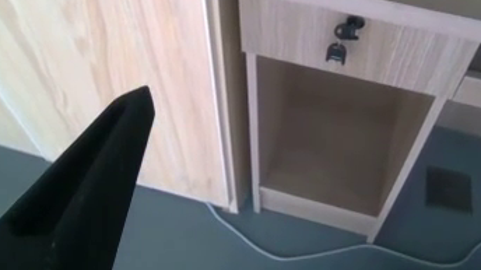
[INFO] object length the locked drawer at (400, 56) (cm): 25.9
